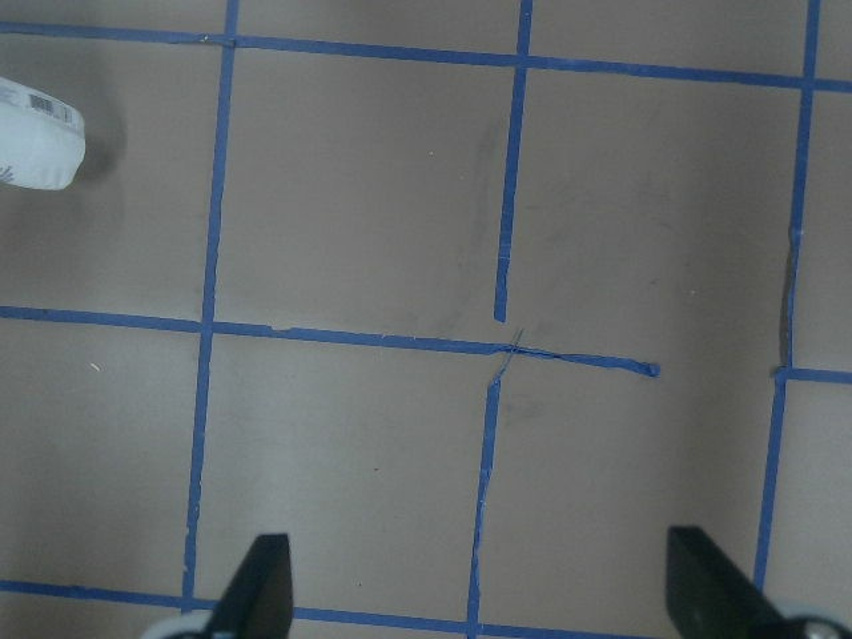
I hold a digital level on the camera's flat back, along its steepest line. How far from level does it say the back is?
2 deg
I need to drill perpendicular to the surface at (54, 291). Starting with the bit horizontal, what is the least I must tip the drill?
90 deg
